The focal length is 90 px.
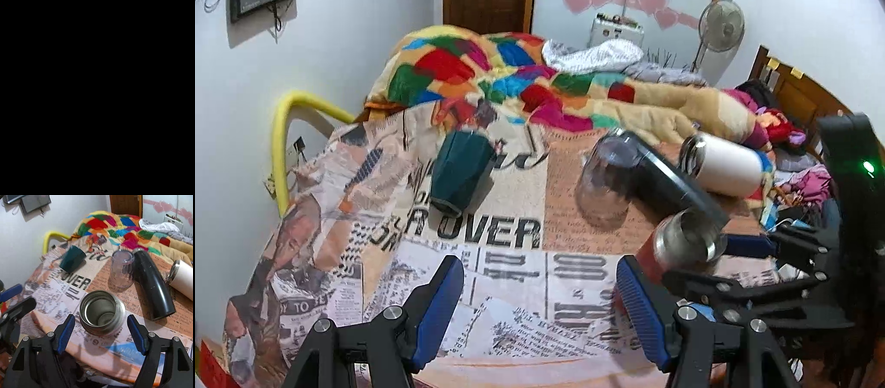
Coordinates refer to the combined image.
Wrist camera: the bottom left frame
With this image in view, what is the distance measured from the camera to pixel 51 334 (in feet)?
0.24

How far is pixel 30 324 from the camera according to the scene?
247 millimetres

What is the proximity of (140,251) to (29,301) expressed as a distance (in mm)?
276

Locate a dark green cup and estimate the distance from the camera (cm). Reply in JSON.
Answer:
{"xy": [72, 260], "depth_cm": 28.4}

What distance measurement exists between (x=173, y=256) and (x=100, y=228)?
0.53m

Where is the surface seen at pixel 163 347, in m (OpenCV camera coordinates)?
(0.057, 0.049, 0.053)

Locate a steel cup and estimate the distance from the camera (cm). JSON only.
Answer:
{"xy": [102, 312], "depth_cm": 12.8}

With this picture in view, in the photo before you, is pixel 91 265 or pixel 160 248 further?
pixel 160 248

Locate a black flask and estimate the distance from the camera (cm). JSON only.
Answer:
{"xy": [152, 283], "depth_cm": 17.2}

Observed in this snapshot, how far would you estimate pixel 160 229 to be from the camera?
1.617ft

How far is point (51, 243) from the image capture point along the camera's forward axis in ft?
3.71

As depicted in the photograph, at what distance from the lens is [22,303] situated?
0.08 m

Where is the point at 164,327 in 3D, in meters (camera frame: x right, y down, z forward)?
(0.164, 0.088, 0.166)

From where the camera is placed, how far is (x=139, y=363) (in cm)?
14.0

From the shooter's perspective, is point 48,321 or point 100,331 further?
point 48,321

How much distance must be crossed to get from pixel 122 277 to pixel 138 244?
0.43 m

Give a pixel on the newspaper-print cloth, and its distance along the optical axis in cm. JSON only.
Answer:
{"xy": [73, 290], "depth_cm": 27.9}

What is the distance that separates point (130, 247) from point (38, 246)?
117.3cm

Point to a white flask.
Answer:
(189, 281)

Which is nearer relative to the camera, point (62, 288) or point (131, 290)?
point (131, 290)

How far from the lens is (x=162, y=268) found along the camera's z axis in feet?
1.17

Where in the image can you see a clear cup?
(122, 269)

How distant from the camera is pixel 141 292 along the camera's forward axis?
0.742 ft
